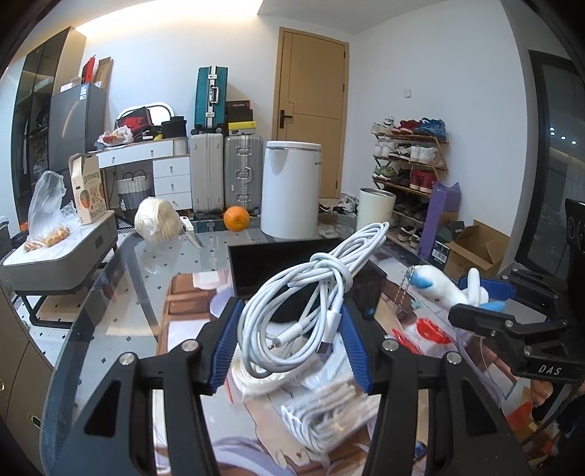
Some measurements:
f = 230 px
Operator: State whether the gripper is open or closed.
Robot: Open
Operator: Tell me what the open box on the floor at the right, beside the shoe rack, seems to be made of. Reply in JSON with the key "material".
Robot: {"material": "cardboard"}
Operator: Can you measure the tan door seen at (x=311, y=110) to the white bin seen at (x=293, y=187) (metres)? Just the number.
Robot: 2.34
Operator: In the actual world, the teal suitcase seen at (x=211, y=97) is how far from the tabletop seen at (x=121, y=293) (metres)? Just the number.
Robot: 1.89
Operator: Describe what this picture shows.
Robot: A gripper reaches over a glass table cluttered with a black box, a white looped object and various packets, in a room with suitcases, a tan door and a shoe rack in the background.
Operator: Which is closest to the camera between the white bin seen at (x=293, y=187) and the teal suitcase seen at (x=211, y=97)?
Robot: white bin
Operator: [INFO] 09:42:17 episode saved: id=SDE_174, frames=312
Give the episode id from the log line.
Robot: SDE_174
